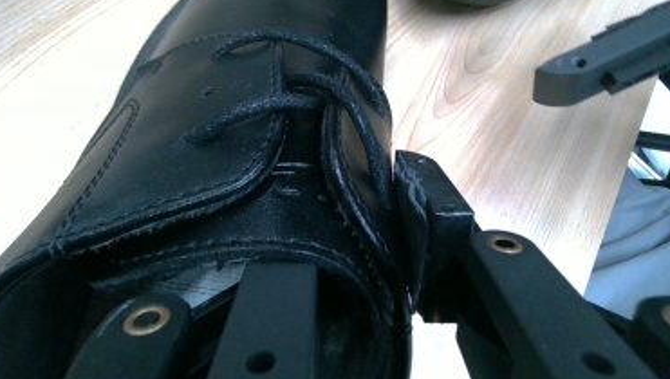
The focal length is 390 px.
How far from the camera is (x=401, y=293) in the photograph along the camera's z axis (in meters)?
0.075

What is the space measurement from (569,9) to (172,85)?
1.056ft

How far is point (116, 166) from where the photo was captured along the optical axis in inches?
2.74

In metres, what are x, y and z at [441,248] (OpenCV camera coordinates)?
(0.020, 0.011, 0.076)

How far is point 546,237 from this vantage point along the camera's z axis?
223mm

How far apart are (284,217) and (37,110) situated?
141 millimetres

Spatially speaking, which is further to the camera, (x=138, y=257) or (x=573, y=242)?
(x=573, y=242)

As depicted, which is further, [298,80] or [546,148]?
[546,148]

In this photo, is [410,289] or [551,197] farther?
[551,197]

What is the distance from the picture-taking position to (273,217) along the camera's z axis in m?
0.069

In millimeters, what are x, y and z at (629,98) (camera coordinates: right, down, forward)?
(218, -68, 288)

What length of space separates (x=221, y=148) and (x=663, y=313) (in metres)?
0.075

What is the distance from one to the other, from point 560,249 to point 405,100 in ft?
0.403

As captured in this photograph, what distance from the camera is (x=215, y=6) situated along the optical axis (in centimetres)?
11.3

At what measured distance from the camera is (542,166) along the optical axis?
0.779ft

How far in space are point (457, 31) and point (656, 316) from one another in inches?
8.84

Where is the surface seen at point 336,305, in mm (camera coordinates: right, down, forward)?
(0, 22, 74)

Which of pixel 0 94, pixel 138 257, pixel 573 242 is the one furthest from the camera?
pixel 573 242

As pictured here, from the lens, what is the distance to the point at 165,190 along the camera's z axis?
6.4 cm

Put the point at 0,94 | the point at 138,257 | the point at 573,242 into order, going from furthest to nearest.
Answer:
the point at 573,242 > the point at 0,94 > the point at 138,257

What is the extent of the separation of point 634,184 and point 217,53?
11.77 inches

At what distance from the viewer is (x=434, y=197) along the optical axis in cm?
7.7

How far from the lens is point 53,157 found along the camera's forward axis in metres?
0.149
